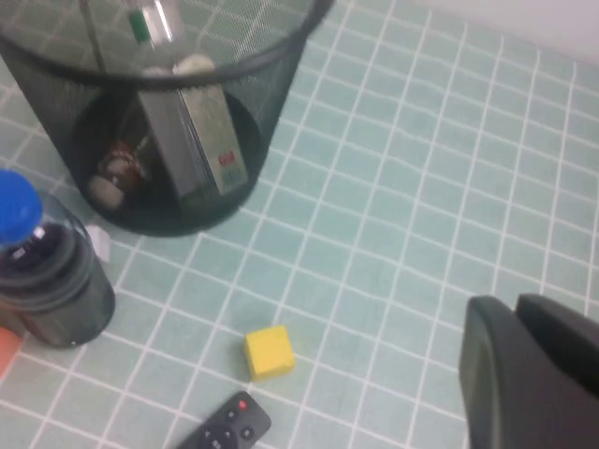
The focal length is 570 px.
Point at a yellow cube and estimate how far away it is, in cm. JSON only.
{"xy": [269, 353], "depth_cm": 48.7}
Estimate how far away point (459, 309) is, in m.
0.573
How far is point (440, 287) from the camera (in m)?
0.581
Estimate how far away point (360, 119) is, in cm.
66.2
